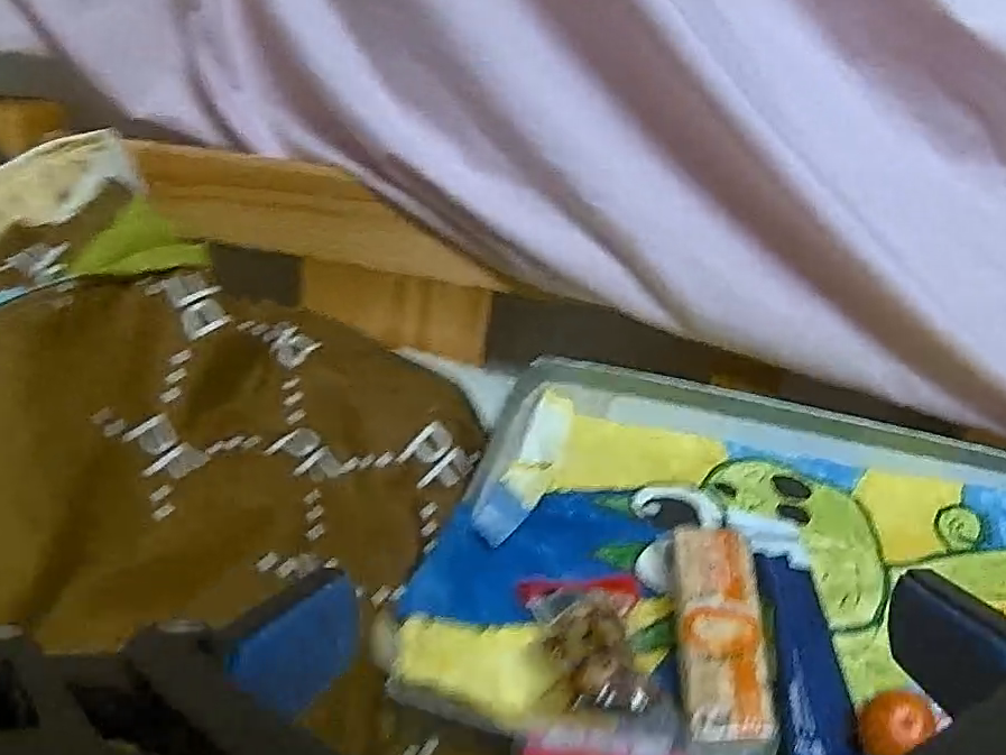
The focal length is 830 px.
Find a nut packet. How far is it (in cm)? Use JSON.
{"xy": [590, 657], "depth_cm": 31.9}
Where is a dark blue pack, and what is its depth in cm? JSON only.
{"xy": [802, 662], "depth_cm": 35.2}
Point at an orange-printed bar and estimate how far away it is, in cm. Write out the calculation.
Location: (719, 640)
Edge pixels: (677, 653), (768, 644)
Span in the image = √((768 - 677)² + (653 - 644)²) = 91 px
True span ≈ 3.9 cm
Distance = focal length × true span / span in the image = 830 × 3.9 / 91 = 35.6 cm
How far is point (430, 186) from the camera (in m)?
0.446
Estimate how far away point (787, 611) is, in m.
0.374
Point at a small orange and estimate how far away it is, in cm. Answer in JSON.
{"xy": [900, 724], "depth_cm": 30.5}
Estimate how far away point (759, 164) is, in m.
0.431
